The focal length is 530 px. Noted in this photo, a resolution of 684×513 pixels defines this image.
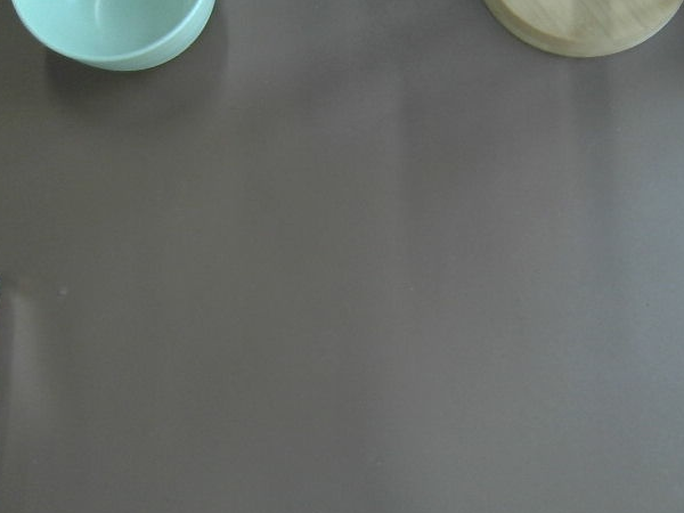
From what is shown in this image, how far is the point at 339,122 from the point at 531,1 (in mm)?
152

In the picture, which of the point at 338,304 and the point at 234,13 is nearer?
the point at 338,304

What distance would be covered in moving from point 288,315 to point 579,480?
215mm

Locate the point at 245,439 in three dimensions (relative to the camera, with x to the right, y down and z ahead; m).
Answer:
(-0.064, 0.122, 0.353)

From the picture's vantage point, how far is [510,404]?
341 millimetres

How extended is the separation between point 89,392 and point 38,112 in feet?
0.672

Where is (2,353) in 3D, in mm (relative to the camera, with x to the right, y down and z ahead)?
(-237, 68, 371)

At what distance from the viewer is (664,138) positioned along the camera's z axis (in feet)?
1.141

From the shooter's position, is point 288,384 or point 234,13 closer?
point 288,384

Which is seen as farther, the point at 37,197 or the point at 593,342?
the point at 37,197

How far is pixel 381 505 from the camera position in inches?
13.47

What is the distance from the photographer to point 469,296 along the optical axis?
1.145ft

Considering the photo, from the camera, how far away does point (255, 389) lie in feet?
1.166

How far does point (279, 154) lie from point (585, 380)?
0.830ft

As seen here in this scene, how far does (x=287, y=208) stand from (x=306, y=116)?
0.066 meters

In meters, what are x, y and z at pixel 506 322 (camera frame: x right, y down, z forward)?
(0.108, 0.043, 0.346)

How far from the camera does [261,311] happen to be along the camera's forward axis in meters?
0.359

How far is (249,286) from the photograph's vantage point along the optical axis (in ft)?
1.187

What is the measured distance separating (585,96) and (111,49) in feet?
1.098

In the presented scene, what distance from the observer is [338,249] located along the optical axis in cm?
35.9

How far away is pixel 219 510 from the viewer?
0.350m
